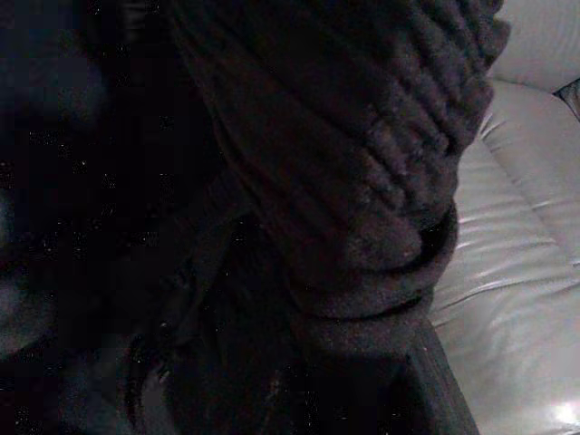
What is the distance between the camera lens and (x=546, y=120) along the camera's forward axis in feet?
2.081

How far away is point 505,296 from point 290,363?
1.323ft

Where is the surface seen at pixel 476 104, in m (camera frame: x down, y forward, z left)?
(-0.019, 0.064, -0.033)

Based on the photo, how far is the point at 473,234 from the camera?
0.430m

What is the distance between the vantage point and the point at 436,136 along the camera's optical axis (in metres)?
0.060

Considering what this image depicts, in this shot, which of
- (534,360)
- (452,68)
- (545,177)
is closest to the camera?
(452,68)

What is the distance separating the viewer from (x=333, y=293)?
0.062 metres

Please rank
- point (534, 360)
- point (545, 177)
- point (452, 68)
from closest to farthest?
point (452, 68) → point (534, 360) → point (545, 177)

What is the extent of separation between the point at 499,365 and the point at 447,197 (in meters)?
0.383

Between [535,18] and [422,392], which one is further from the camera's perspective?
[535,18]

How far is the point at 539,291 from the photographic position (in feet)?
1.302

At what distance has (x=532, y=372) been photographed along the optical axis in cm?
35.1

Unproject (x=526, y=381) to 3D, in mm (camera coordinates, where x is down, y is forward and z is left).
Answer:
(165, 349, -231)

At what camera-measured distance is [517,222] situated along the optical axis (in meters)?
0.452

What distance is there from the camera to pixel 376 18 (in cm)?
5.7

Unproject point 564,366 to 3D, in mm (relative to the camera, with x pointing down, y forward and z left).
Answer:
(150, 351, -268)

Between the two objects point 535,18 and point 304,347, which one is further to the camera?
point 535,18

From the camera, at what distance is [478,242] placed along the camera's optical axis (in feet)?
1.393

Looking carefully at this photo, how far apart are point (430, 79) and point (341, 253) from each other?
0.103 ft

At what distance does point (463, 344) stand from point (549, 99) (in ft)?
1.827

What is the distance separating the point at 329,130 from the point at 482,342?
0.403 metres
